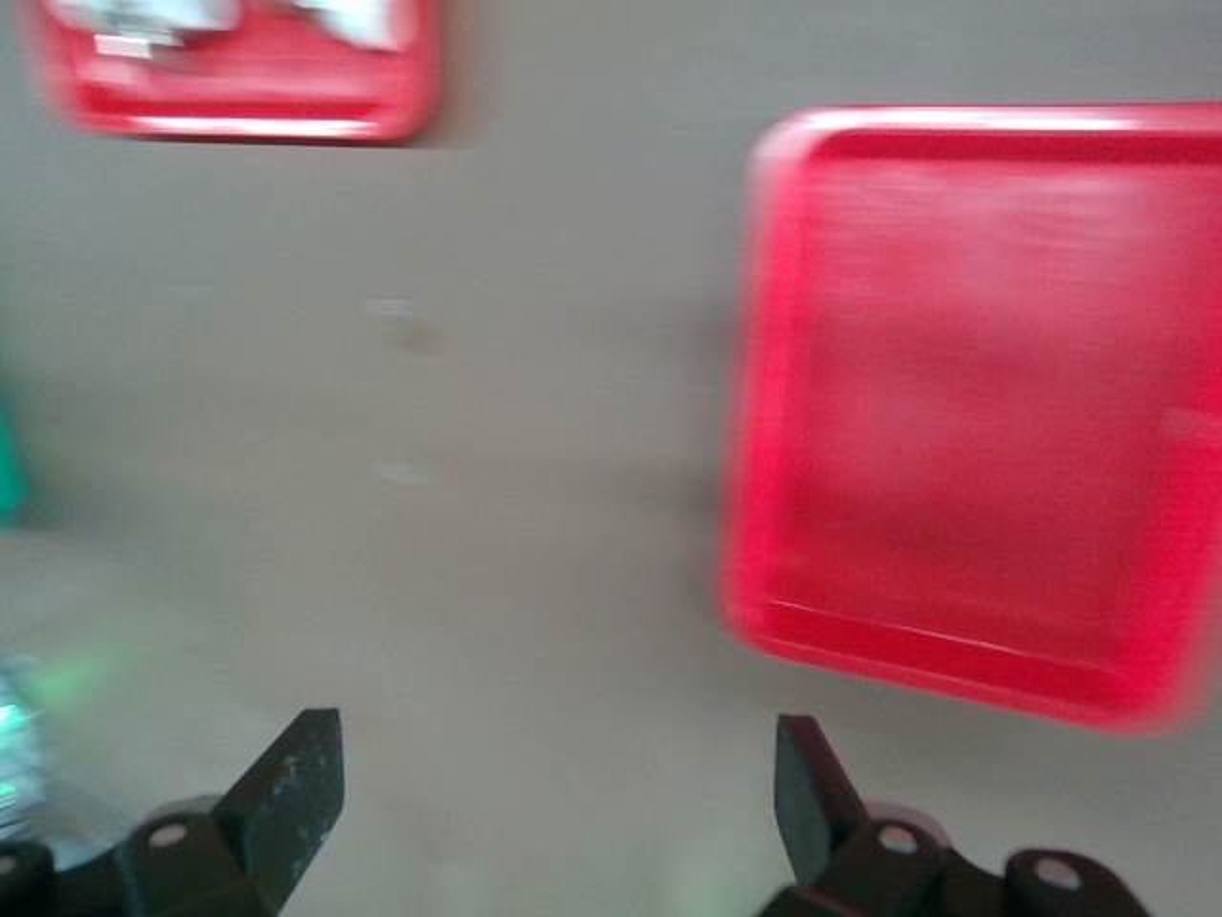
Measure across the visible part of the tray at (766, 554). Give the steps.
True size ~ 33.8 cm
Opposite edges: (969, 107), (969, 700)
Size in the image = 700 - 107 = 593 px
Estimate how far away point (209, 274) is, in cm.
60.8
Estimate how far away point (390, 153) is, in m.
0.52
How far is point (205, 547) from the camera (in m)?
0.72
